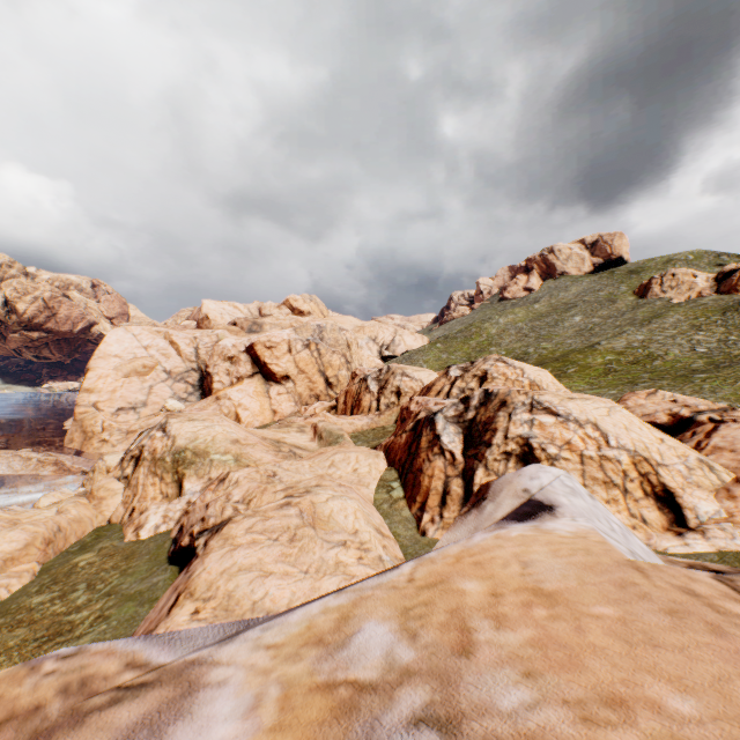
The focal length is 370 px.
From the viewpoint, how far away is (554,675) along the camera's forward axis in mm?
2309

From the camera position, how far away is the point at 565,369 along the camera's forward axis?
160ft

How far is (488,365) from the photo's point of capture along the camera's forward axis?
3350 centimetres

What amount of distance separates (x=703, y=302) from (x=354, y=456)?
69.1m

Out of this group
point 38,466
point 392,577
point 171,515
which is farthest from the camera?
point 38,466

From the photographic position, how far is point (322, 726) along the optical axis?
7.39 ft

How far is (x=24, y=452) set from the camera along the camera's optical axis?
42.0m

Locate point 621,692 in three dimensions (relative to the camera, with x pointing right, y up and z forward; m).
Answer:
(1.44, -1.84, 2.12)

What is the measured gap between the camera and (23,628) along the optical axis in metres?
14.5

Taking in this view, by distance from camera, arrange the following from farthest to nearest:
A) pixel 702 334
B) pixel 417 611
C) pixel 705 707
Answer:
1. pixel 702 334
2. pixel 417 611
3. pixel 705 707

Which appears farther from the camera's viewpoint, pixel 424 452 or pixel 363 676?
pixel 424 452

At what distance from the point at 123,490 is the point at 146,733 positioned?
96.2 feet

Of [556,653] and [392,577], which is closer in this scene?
[556,653]

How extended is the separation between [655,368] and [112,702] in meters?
51.6

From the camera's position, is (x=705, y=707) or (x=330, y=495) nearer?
(x=705, y=707)

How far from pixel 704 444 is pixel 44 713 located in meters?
23.1

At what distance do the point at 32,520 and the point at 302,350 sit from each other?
47102 millimetres

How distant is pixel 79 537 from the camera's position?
23328 millimetres

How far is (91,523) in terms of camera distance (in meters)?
24.8

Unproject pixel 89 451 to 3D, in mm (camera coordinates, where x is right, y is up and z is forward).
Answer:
(-39454, -11470, 52062)

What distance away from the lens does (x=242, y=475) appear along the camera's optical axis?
735 inches

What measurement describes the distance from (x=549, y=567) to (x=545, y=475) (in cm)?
354

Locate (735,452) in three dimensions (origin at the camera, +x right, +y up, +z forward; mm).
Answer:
(15361, -3470, 15531)
